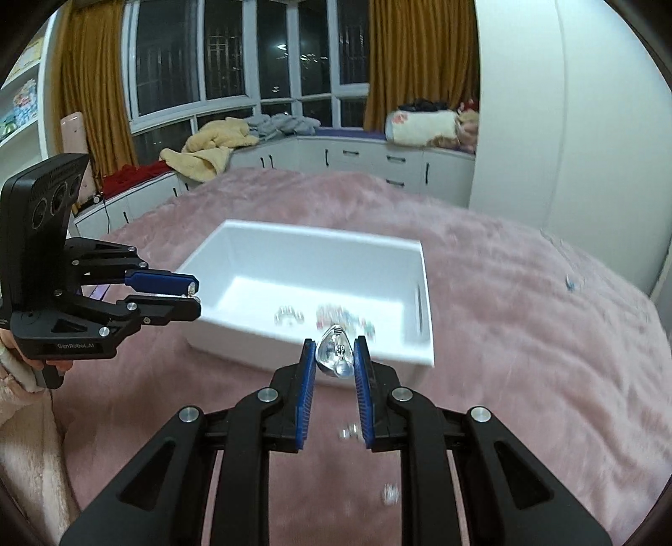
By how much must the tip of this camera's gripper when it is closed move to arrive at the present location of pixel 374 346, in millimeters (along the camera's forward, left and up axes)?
(78, -31, -19)

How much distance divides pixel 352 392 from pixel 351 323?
100 mm

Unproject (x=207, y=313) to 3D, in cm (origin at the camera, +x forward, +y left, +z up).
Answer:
(22.3, 12.2, -3.2)

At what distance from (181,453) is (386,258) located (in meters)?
0.32

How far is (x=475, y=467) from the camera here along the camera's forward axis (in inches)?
1.99

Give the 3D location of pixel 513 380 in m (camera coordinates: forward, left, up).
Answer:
(0.250, -0.223, -0.127)

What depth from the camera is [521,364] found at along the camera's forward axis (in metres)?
0.27

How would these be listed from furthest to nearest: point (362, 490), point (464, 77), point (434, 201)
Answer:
point (464, 77), point (434, 201), point (362, 490)

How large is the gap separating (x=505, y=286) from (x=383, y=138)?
1.53 meters

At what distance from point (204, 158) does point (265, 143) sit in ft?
1.77

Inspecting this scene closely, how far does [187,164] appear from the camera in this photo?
1.26 metres

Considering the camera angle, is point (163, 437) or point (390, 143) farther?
point (390, 143)

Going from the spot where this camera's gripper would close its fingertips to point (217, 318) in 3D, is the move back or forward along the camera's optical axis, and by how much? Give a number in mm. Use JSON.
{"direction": "forward", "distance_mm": 90}

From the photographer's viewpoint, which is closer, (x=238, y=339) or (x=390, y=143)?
(x=238, y=339)

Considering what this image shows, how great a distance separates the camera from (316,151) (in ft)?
6.02

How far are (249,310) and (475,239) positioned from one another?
472 mm

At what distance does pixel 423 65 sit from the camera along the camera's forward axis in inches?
54.00

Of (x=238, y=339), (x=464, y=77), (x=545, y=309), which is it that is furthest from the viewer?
(x=464, y=77)

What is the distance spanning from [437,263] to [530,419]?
0.31 m

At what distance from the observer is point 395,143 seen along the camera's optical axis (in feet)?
4.63

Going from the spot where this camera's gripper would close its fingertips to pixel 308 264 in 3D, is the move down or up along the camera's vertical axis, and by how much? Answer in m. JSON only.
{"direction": "up", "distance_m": 0.058}

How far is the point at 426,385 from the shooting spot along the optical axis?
0.884 feet

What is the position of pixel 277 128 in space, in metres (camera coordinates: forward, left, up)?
(1.775, 0.464, 1.206)

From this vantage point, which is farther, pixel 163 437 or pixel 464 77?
pixel 464 77

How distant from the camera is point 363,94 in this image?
1.88m

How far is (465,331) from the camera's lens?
0.33 metres

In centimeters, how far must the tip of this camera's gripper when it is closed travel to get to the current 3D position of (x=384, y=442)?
6.6
